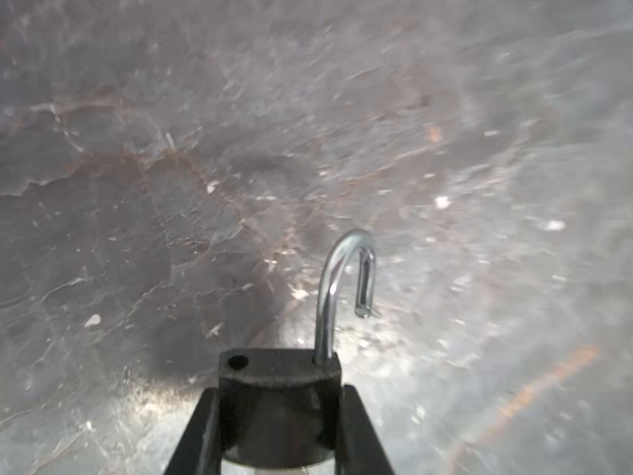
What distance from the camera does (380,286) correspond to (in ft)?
0.45

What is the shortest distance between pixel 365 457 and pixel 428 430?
0.298 feet

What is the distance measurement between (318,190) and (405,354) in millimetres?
70

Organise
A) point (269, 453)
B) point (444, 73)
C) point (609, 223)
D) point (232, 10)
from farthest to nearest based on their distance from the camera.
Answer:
point (609, 223) > point (444, 73) > point (232, 10) > point (269, 453)

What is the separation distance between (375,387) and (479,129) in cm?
10.3

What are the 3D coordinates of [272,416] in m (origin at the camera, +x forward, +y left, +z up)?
(0.085, 0.011, -0.040)

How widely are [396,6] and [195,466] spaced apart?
14.3cm

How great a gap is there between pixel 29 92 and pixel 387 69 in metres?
0.12

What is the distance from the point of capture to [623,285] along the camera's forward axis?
17.0 centimetres

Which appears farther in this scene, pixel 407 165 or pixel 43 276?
pixel 407 165

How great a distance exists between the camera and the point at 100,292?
4.26 inches

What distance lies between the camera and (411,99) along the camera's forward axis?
131mm

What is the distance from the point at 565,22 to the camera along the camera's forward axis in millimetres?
145

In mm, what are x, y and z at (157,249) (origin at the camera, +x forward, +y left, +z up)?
(112, 55, -4)

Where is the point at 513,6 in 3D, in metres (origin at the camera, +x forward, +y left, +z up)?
(0.138, -0.075, 0.084)

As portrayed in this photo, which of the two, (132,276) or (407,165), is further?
(407,165)

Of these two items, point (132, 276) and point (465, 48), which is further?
point (465, 48)

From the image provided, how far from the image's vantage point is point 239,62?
4.39 inches

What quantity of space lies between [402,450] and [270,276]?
0.09 m

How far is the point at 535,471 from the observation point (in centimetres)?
16.9

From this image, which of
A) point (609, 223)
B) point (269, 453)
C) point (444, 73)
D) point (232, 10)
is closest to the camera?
point (269, 453)

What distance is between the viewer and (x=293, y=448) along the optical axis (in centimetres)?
8.7

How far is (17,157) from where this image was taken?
0.314 ft
